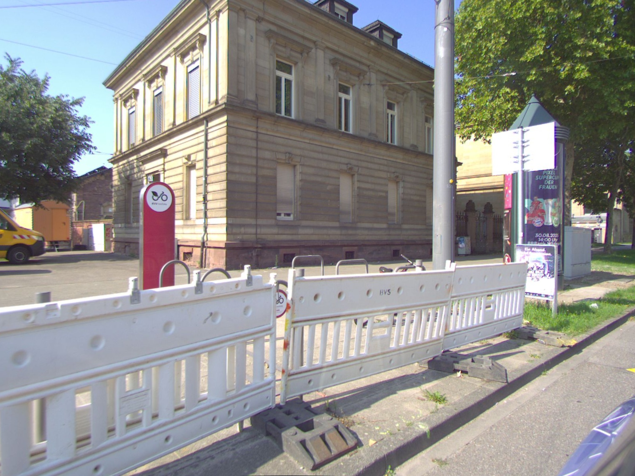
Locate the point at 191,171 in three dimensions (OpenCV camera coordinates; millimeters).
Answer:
(-5120, -2582, 15634)

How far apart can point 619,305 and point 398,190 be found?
12.7 metres

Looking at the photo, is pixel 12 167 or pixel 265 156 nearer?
pixel 265 156

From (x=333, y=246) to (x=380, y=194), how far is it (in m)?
3.90

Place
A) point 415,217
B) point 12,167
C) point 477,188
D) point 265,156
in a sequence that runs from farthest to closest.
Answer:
point 477,188 > point 415,217 > point 12,167 > point 265,156

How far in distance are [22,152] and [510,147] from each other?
61.4 feet

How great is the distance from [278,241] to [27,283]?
25.4 ft

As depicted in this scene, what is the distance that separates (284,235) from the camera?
14819mm

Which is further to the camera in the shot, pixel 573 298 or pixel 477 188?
pixel 477 188

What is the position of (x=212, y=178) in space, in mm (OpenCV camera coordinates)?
(-3730, -2046, 13745)

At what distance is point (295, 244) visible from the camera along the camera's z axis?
1516 centimetres

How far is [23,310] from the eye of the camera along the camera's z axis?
605 cm

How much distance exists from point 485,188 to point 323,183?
1877cm

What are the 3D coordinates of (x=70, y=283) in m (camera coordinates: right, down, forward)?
(-6.13, 1.09, 9.38)

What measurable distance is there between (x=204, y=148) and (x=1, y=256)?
8933 mm

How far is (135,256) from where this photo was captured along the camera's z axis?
61.2 feet

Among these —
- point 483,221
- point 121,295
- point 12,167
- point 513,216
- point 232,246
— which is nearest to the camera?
point 121,295

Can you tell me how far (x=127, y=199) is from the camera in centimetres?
2075

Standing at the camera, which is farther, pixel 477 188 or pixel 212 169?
pixel 477 188

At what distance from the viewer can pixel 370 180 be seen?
60.1ft

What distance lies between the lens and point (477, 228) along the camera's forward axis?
25.9 metres

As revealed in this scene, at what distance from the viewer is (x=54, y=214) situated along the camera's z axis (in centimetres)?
2287

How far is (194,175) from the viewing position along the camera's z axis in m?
15.4
